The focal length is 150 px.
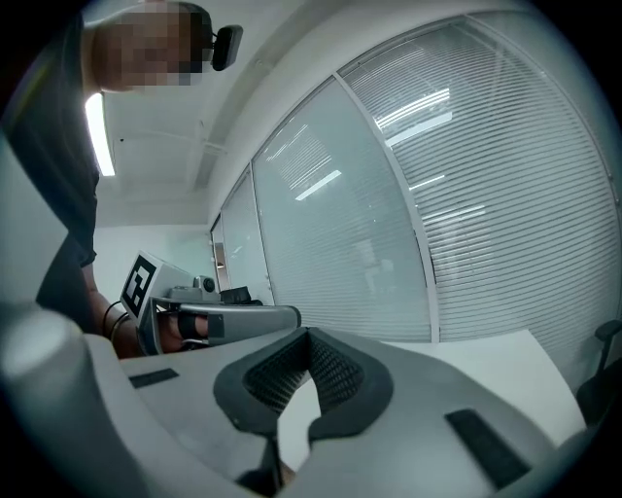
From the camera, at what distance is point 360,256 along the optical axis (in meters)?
0.66

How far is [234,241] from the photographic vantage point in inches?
63.36

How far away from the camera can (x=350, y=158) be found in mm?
643

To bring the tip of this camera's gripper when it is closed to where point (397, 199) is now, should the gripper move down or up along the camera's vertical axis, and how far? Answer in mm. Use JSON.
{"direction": "up", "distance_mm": 266}

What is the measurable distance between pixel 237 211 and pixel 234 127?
4.561 feet

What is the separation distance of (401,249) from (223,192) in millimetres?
2262

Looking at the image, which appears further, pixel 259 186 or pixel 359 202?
pixel 259 186

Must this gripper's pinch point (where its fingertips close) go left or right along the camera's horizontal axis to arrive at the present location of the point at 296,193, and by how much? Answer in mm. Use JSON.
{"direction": "left", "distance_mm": 84}

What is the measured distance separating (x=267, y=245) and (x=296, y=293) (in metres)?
0.45

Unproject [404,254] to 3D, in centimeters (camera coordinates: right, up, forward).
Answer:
(37.3, -0.8, 53.0)

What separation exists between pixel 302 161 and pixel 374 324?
1.00 metres

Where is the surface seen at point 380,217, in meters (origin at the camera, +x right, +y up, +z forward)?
(0.295, 0.149, 0.584)

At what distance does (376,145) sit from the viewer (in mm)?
551

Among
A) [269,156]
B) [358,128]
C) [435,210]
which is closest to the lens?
[435,210]

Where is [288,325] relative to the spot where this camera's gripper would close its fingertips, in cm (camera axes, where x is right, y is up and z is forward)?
(-1.2, -0.8, 0.9)

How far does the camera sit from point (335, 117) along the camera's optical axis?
65.9 centimetres

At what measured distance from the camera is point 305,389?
0.39 meters

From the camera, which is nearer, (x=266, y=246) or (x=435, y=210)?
(x=435, y=210)

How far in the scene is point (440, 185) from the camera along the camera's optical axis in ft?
1.36

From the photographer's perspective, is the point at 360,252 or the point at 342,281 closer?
the point at 360,252

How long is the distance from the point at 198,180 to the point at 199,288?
3.48 meters

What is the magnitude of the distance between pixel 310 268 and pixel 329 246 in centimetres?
19.3

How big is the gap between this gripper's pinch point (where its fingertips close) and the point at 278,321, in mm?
22

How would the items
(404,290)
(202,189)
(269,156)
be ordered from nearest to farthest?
(404,290)
(269,156)
(202,189)

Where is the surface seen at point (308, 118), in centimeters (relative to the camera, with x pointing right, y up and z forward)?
(-1.7, 90.2, 78.7)

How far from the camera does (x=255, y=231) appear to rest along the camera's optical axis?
1.26 meters

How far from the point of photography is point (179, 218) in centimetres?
218.8
